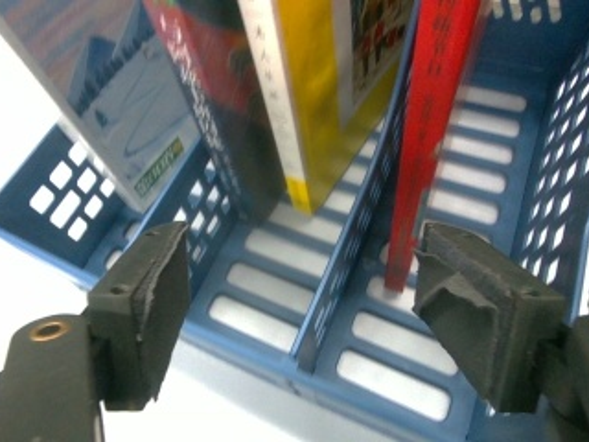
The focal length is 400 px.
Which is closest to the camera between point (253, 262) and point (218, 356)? point (218, 356)
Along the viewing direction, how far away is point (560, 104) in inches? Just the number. 9.9
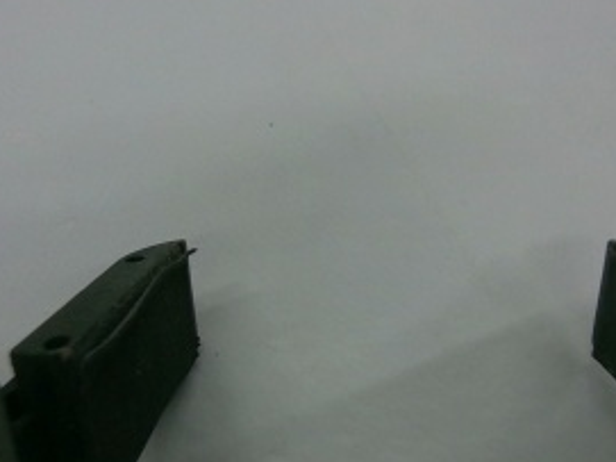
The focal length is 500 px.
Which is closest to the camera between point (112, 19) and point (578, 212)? point (578, 212)
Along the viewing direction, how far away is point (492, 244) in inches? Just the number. 4.5
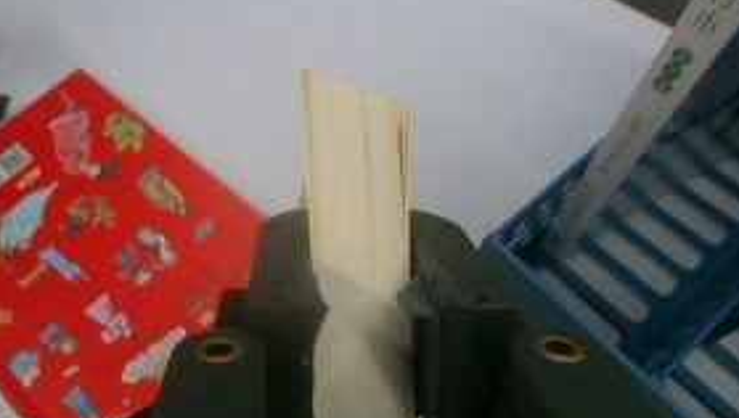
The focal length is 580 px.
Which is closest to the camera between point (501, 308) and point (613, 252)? point (501, 308)
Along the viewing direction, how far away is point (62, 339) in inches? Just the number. 12.2
